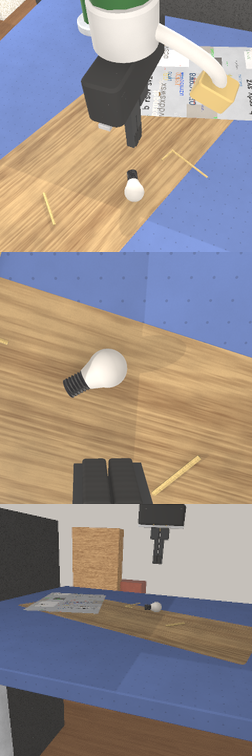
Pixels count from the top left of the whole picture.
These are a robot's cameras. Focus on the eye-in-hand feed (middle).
offset from gripper axis to the driver bit: Right: 3.2 in, then down: 4.6 in.
the bulb ahead of fingertips along the gripper's pointing direction: 4.4 in.
approach-axis distance from the jaw tips to the driver bit: 5.3 in.
